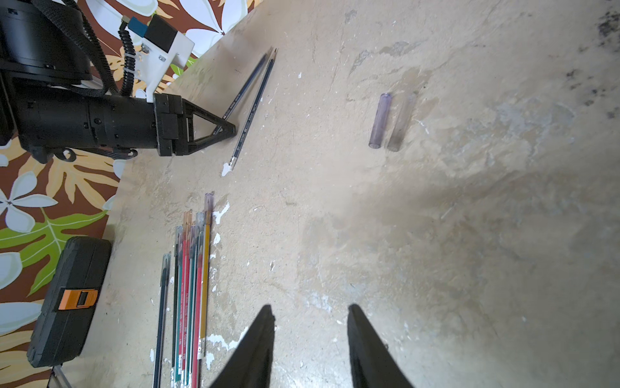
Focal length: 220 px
The actual distance between the point at (309,286) and the point at (379,112) is close to 15.9 centimeters.
From the camera's viewpoint, the closer of the point at (309,286) and the point at (177,366) is the point at (309,286).
From the viewpoint of this photo, the point at (379,112) is 19.4 centimeters away.
Of the point at (205,94) and the point at (57,104), the one in front from the camera's view is the point at (57,104).
